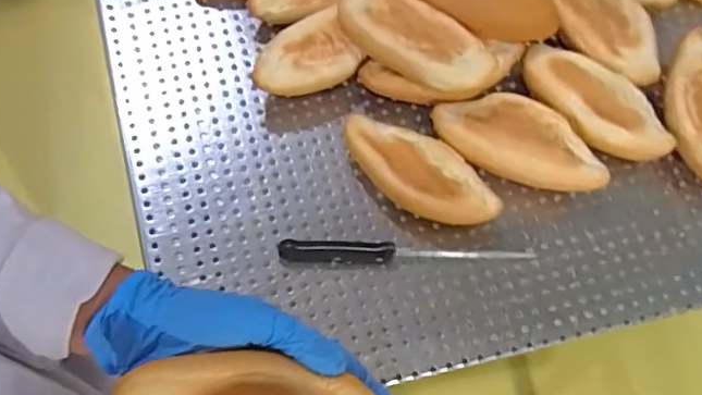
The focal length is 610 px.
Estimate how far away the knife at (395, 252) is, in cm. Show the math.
Edge pixels: (276, 250), (535, 258)
Actual span across the view ≈ 22.2 cm
Span in the image = √((535 - 276)² + (258 - 250)²) = 259 px
Depth = focal length · actual span / span in the image = 610 · 22.2 / 259 = 52.3 cm
